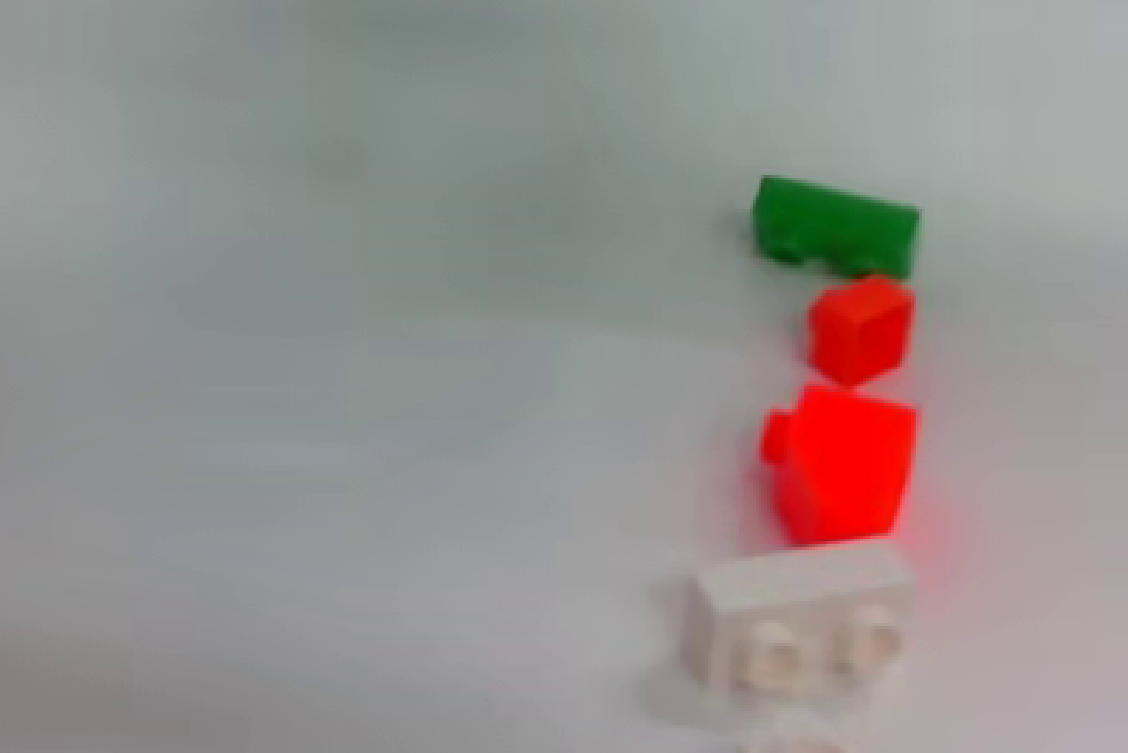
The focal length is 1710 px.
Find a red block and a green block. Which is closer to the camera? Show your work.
Red block: at (844, 449), depth ≈ 28.1 cm
Green block: at (855, 235), depth ≈ 34.3 cm
Comparison: 28.1 < 34.3
Closer: red block
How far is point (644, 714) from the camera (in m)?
0.249
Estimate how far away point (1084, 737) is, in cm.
24.6
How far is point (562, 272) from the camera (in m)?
0.352
